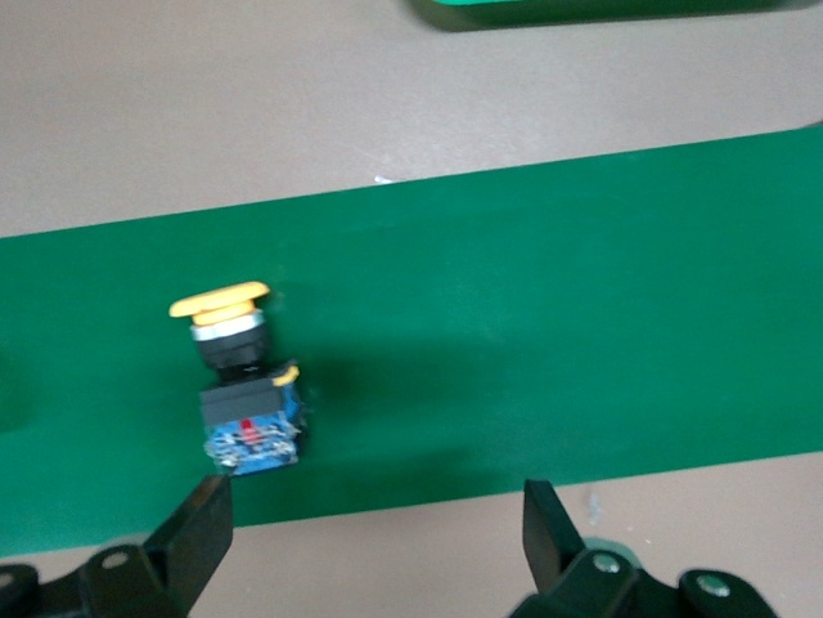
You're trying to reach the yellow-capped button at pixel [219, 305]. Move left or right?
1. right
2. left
2. left
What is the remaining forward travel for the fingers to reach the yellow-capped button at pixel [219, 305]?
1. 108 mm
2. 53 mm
2. 53 mm
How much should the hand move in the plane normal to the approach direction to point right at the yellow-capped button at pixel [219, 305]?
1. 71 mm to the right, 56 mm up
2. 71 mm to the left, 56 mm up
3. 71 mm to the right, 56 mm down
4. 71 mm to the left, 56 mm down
2. 71 mm to the left, 56 mm up
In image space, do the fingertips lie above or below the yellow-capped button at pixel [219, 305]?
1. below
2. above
1. below
